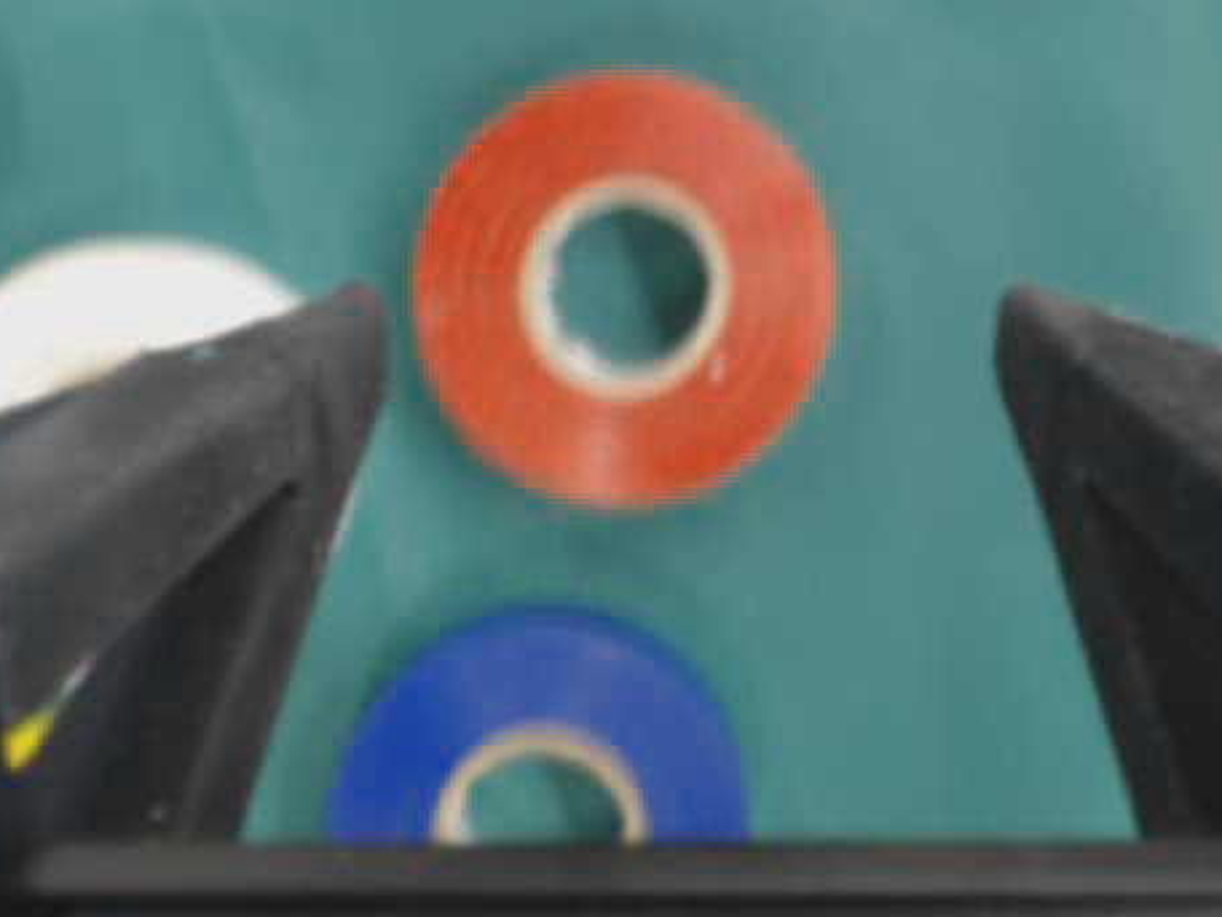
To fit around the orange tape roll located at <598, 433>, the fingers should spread 7.5 centimetres.
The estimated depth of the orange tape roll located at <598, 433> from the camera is 30.5 centimetres.
